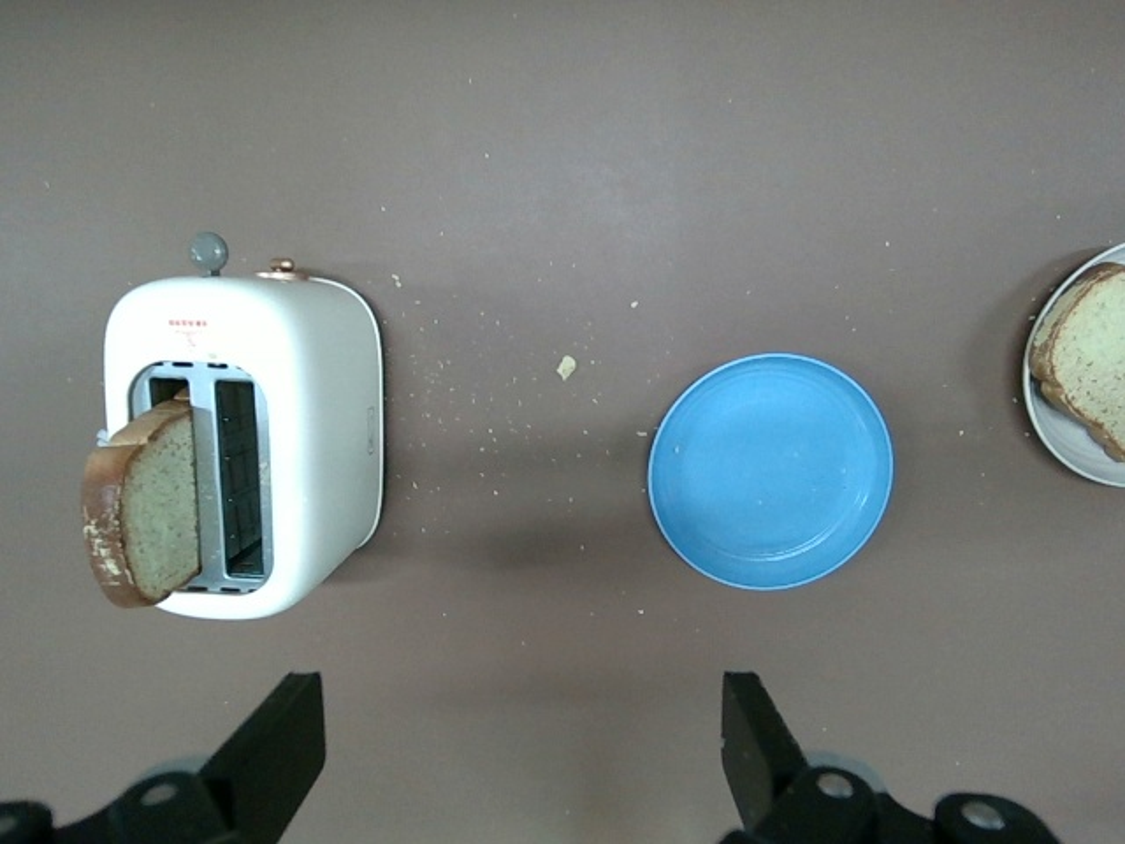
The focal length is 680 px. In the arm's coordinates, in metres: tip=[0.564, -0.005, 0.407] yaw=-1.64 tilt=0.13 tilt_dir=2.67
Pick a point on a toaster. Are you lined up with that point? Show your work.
Toaster: at (275, 352)
Going straight down, the gripper lands at: (581, 398)
Error right in the image ≈ -0.179 m
Error up in the image ≈ 0.059 m
Image right, in the arm's axes = (cos(yaw), sin(yaw)) = (cos(-1.64), sin(-1.64)) = (-0.069, -0.998)
Image up, in the arm's axes = (-sin(yaw), cos(yaw)) = (0.998, -0.069)
Move = error right · image right + error up · image up = -0.179 · (-0.069, -0.998) + 0.059 · (0.998, -0.069) = (0.071, 0.175) m
New position = tip + move = (0.564, -0.005) + (0.071, 0.175) = (0.635, 0.170) m
Length of the move = √(0.071² + 0.175²) = 0.189 m
Lined up (within 0.02 m)? 0.189 ≥ 0.02, so no
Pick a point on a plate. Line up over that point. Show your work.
Plate: at (770, 461)
Going straight down, the gripper lands at: (581, 398)
Error right in the image ≈ 0.158 m
Error up in the image ≈ -0.055 m
Image right, in the arm's axes = (cos(yaw), sin(yaw)) = (cos(-1.64), sin(-1.64)) = (-0.069, -0.998)
Image up, in the arm's axes = (-sin(yaw), cos(yaw)) = (0.998, -0.069)
Move = error right · image right + error up · image up = 0.158 · (-0.069, -0.998) + (-0.055) · (0.998, -0.069) = (-0.066, -0.154) m
New position = tip + move = (0.564, -0.005) + (-0.066, -0.154) = (0.498, -0.159) m
Length of the move = √((-0.066)² + (-0.154)²) = 0.168 m
Lined up already (within 0.02 m)? 0.168 ≥ 0.02, so no
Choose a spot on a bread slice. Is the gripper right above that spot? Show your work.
Bread slice: at (137, 482)
Going straight down, the gripper lands at: (581, 398)
Error right in the image ≈ -0.237 m
Error up in the image ≈ -0.006 m
Image right, in the arm's axes = (cos(yaw), sin(yaw)) = (cos(-1.64), sin(-1.64)) = (-0.069, -0.998)
Image up, in the arm's axes = (-sin(yaw), cos(yaw)) = (0.998, -0.069)
Move = error right · image right + error up · image up = -0.237 · (-0.069, -0.998) + (-0.006) · (0.998, -0.069) = (0.010, 0.237) m
New position = tip + move = (0.564, -0.005) + (0.010, 0.237) = (0.574, 0.232) m
Length of the move = √(0.010² + 0.237²) = 0.237 m
Lined up (within 0.02 m)? 0.237 ≥ 0.02, so no
